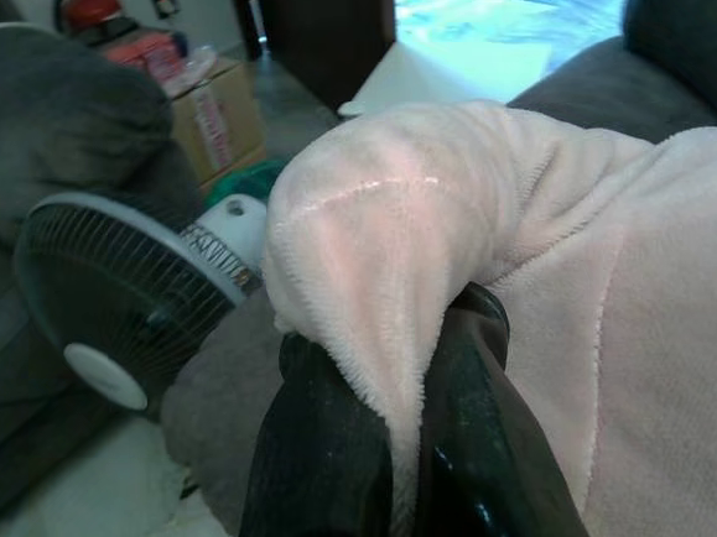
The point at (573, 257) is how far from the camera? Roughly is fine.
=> 11 centimetres
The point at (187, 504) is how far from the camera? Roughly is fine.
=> 82 centimetres
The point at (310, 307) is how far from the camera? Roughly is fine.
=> 6 centimetres
